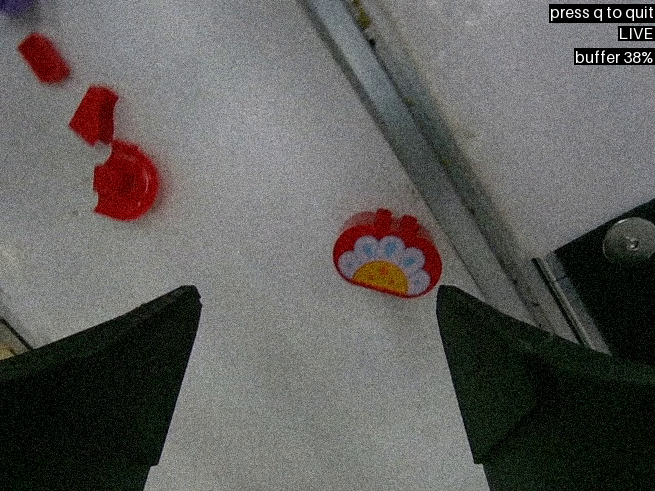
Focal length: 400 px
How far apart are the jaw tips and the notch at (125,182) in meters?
~0.17m
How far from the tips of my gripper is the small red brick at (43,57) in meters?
~0.23m
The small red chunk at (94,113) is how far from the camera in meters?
~0.24m
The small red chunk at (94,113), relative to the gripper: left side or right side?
Left
